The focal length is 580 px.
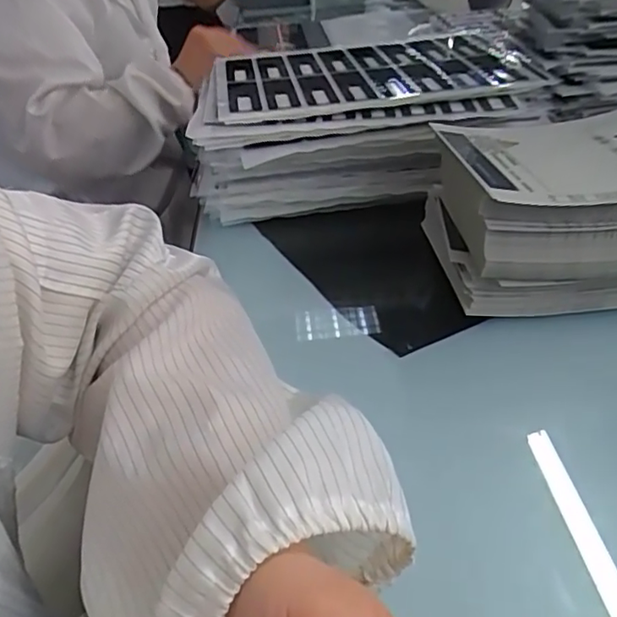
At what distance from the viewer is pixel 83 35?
2.365 feet

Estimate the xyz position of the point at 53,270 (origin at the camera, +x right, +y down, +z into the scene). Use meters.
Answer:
(-0.127, -0.019, 0.288)

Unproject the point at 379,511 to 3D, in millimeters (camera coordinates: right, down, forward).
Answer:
(27, 76, 216)

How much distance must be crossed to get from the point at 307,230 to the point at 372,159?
0.088 meters

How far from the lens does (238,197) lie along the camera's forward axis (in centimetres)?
51.9

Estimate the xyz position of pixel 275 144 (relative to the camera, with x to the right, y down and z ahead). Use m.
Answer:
(-0.027, -0.134, 0.472)

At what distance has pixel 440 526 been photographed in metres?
0.460

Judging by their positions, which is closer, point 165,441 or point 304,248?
point 165,441

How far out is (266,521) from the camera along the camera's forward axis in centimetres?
19.6

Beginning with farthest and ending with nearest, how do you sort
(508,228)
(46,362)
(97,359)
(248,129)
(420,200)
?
(420,200) → (248,129) → (508,228) → (97,359) → (46,362)

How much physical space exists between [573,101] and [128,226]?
398mm

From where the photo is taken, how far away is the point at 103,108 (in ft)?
2.349

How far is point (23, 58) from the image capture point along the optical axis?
65.3 cm

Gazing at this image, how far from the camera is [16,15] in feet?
2.102

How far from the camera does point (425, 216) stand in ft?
1.580

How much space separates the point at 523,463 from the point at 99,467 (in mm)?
322

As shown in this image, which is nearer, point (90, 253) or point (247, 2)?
point (90, 253)

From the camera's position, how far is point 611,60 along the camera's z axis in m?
0.490

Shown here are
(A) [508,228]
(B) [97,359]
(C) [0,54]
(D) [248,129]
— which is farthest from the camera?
(C) [0,54]

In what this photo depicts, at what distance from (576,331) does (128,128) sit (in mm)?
571

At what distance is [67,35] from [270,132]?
0.390 metres

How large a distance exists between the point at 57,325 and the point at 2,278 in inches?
1.74
